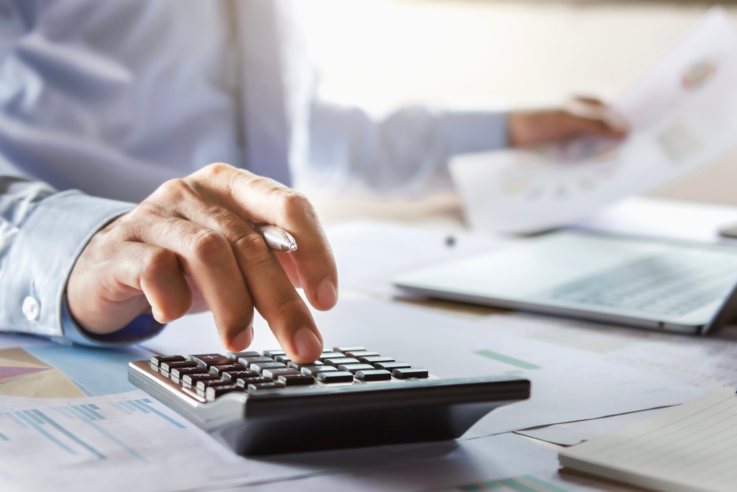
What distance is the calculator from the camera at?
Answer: 43.0 centimetres.
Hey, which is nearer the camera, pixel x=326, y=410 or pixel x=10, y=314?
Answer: Pixel x=326, y=410.
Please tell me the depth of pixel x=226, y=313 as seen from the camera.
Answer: 50.9 centimetres.
